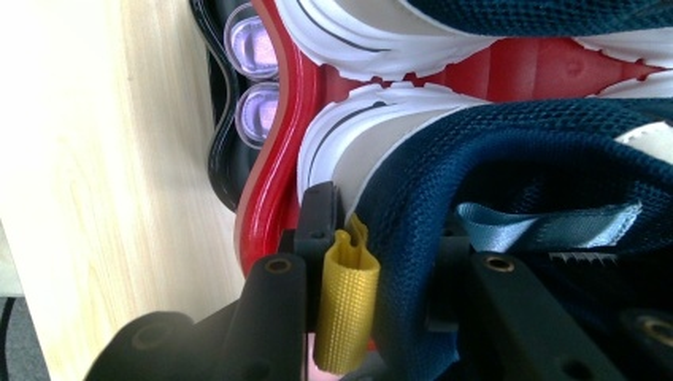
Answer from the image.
1. Estimate the camera's range to the surface at 405,48. Answer in centimeters. Answer in a sentence.
The z-distance from the camera to the surface at 405,48 is 13 cm.
2. Between the surface at 362,323 and the surface at 548,211, how far is it? Answer in centimeters. Answer in a sentence.
Taking depth into account, the surface at 548,211 and the surface at 362,323 are 6 cm apart.
3. depth from camera for the surface at 362,323
Answer in centimeters. Answer in a sentence.
The depth of the surface at 362,323 is 7 cm.
